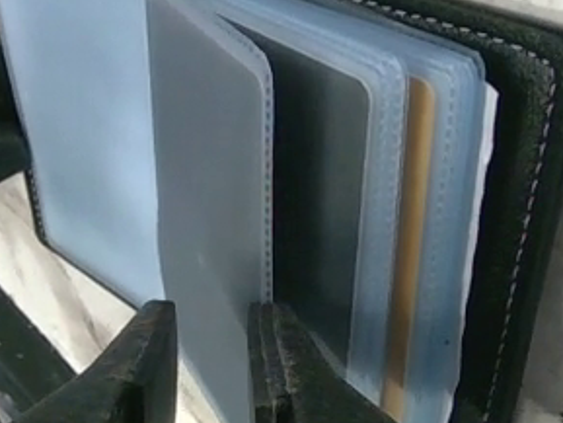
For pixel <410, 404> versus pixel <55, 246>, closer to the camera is pixel <410, 404>.
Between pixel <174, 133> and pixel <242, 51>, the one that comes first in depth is pixel <242, 51>.
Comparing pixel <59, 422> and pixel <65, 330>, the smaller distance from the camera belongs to pixel <59, 422>.
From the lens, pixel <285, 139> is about 14.4 cm away.
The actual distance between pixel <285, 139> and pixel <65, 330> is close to 15.9 cm.
